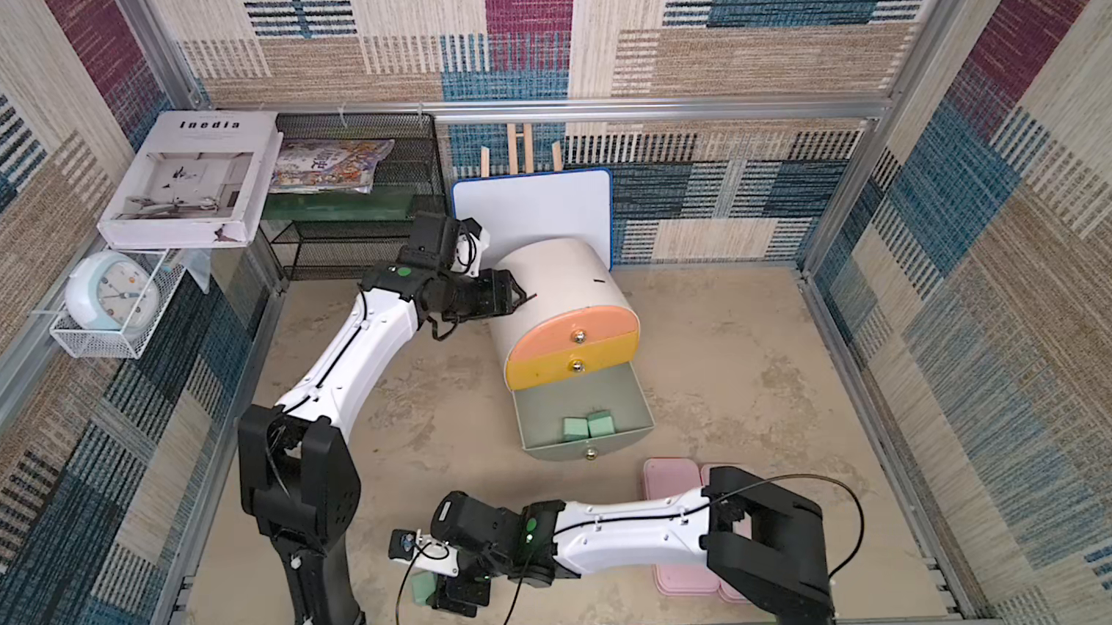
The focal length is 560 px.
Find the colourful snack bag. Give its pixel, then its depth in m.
(335, 165), 0.855 m
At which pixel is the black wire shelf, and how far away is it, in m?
(349, 192), 0.829 m
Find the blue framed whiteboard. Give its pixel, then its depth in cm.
(576, 205), 106.9 cm
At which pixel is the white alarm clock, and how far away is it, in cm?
(106, 290), 65.8 cm
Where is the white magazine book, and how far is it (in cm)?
(197, 179), 76.4 cm
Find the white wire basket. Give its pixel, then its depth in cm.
(116, 299), 66.6 cm
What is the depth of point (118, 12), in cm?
79.8
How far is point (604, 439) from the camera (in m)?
0.906
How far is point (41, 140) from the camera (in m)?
0.664
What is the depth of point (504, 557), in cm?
63.2
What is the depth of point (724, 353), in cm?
109.9
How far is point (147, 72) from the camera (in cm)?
86.2
